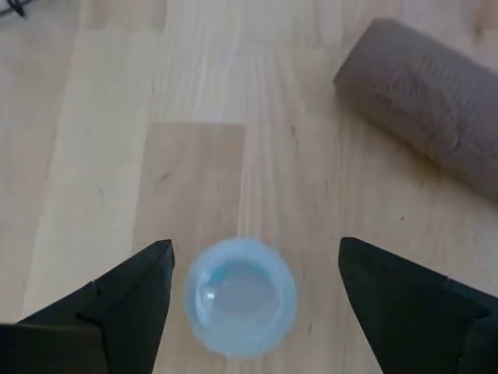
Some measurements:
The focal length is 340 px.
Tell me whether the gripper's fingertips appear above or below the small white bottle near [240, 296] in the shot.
Above.

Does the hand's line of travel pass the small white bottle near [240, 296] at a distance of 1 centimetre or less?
No.

